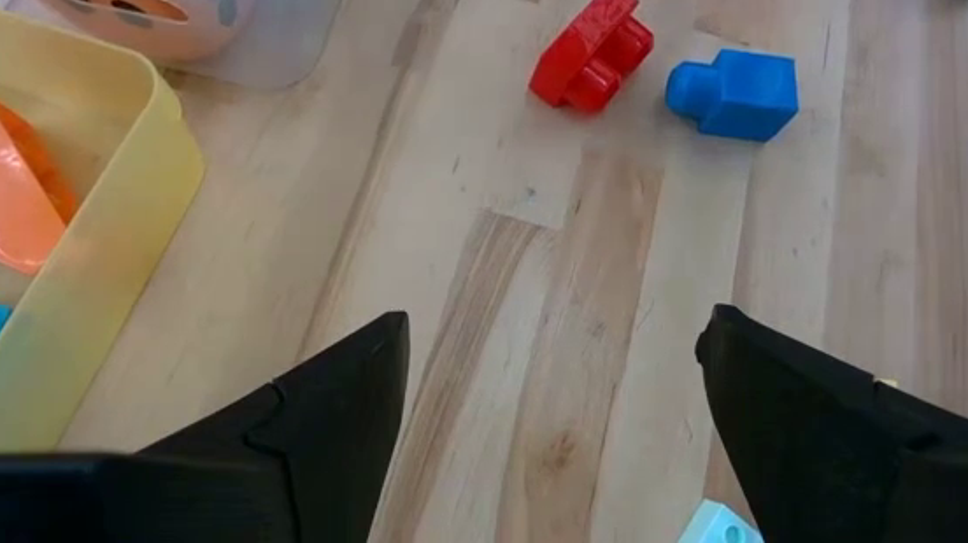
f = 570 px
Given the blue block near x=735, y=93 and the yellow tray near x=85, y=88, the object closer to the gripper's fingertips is the blue block.
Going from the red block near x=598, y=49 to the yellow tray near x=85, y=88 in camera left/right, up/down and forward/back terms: 10 inches left, 1 inch down and 1 inch back.
